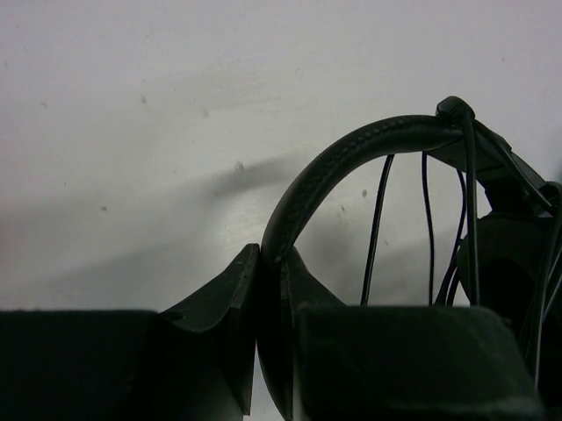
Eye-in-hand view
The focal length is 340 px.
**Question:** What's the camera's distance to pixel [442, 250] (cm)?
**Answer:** about 31 centimetres

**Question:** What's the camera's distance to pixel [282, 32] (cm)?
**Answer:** about 28 centimetres

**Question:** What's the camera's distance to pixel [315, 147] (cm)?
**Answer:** about 28 centimetres

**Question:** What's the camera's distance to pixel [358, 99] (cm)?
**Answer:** about 29 centimetres

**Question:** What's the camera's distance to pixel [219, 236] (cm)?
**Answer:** about 25 centimetres

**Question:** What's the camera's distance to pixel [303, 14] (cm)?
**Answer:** about 28 centimetres

